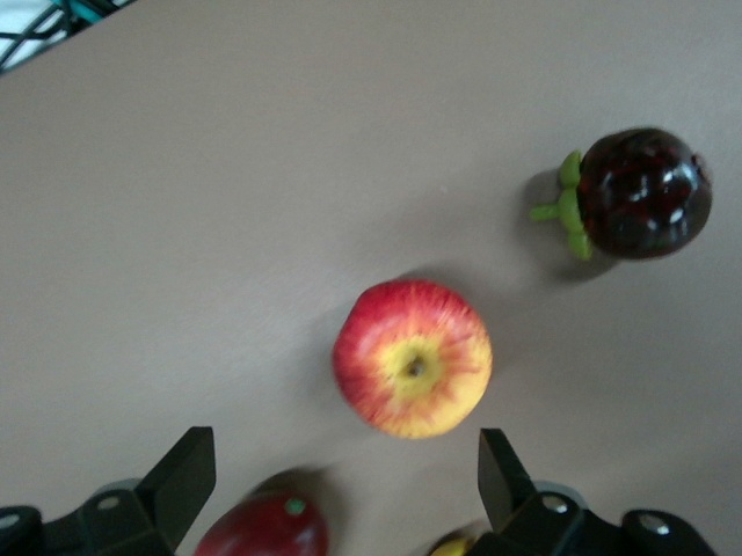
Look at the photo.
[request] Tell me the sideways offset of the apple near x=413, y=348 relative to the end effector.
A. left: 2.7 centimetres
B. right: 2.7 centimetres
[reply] B. right: 2.7 centimetres
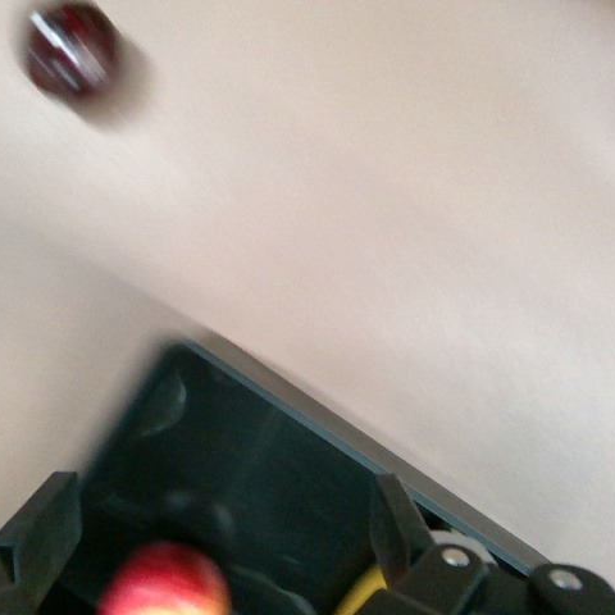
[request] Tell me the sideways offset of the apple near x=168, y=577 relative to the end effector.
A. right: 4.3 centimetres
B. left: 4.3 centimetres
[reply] B. left: 4.3 centimetres
